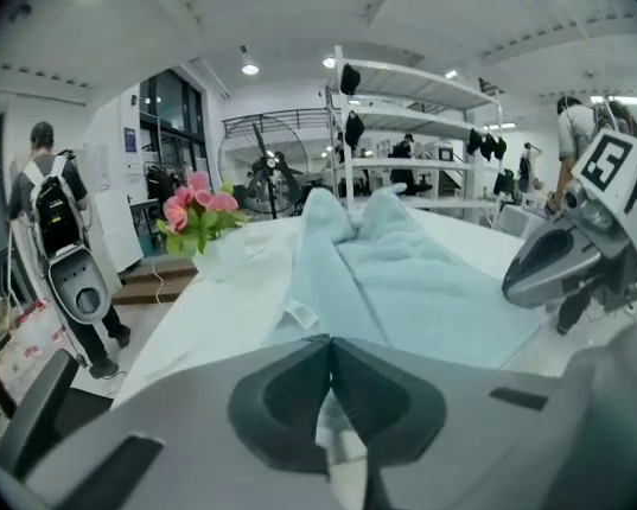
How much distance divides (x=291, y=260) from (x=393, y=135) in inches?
244.22

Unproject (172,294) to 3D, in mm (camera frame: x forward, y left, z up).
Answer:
(1463, 1413, -387)

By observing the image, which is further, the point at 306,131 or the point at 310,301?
the point at 306,131

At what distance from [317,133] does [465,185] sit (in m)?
5.931

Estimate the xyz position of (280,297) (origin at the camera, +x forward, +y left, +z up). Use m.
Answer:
(0.218, 0.047, -0.052)

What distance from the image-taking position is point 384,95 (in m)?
1.568

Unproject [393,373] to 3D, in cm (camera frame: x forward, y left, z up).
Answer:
(6.7, -3.2, -5.3)

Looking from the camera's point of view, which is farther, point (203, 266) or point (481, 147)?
point (481, 147)

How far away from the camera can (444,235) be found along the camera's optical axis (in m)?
0.360

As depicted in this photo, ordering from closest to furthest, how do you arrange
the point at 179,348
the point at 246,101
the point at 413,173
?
the point at 179,348 < the point at 413,173 < the point at 246,101

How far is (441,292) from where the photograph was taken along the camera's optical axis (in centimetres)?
17.6

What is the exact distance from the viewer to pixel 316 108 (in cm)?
564.2

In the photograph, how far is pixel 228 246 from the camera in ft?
0.823

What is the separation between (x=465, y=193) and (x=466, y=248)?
8.879 feet

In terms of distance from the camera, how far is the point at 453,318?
143 millimetres

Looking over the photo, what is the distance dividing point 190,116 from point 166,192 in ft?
11.040

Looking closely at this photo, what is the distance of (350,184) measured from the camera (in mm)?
1357

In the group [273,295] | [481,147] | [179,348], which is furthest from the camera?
[481,147]

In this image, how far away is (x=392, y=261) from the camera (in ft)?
0.809

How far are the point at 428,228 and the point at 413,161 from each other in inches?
51.11

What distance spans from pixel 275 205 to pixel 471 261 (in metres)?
1.475

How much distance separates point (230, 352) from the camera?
0.461 feet

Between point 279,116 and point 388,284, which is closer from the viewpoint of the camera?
point 388,284
